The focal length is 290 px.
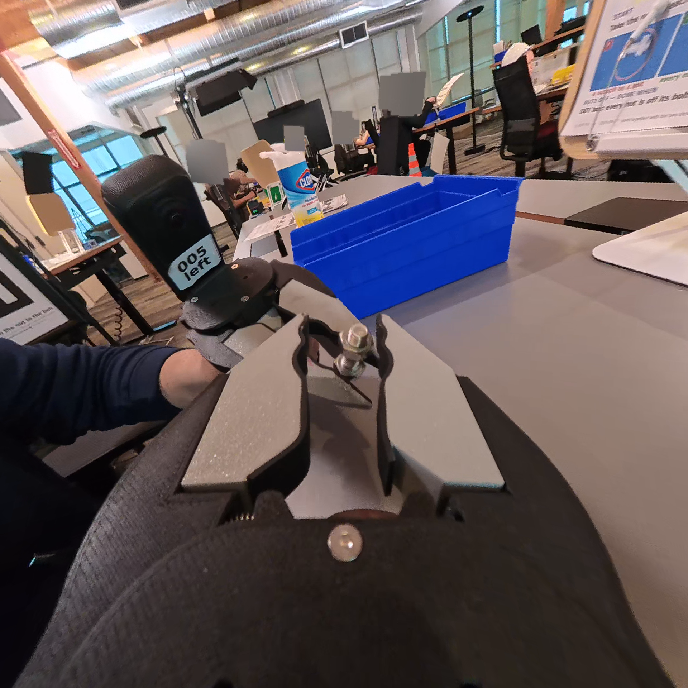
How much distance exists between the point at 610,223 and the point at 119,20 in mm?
4963

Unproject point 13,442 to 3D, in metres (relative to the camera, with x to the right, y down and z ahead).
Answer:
(-0.325, 0.096, 0.283)

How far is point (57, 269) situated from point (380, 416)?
2.332 metres

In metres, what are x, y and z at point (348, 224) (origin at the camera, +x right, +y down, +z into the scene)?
(0.008, -0.214, 0.518)

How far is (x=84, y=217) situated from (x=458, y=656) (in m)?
7.047

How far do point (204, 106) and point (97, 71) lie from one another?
5.016 meters

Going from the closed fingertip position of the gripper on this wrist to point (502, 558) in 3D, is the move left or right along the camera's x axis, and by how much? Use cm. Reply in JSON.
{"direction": "right", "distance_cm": 2.7}

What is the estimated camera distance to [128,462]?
82.2 cm

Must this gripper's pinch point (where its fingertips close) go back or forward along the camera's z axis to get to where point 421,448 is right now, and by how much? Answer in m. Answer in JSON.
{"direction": "back", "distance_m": 0.082}

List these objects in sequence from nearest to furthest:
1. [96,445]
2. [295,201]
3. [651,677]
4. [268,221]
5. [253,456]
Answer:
[651,677], [253,456], [96,445], [295,201], [268,221]

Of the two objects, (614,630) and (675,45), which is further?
(675,45)

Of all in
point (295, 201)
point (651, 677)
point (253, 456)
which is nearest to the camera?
point (651, 677)

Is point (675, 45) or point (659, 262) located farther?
point (659, 262)

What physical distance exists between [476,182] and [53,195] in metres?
2.615

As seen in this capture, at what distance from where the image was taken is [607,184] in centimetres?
51.6

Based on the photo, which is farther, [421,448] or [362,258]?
[362,258]

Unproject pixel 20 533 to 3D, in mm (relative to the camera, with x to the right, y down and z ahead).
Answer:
(-278, 163, 248)

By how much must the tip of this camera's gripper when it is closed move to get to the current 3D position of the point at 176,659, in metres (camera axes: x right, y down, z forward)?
(-0.022, 0.056, -0.115)

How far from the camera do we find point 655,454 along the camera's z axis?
0.172 metres

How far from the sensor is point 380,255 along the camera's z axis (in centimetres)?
34.5

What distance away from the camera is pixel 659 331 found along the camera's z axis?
238 millimetres

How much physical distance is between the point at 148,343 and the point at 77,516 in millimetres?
2870

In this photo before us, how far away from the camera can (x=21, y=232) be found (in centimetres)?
396.1

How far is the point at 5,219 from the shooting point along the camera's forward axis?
3.829 m

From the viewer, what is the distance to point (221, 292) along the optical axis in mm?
211

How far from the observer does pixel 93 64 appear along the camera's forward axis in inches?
164.74

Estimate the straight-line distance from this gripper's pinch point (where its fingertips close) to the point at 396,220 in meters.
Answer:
0.441
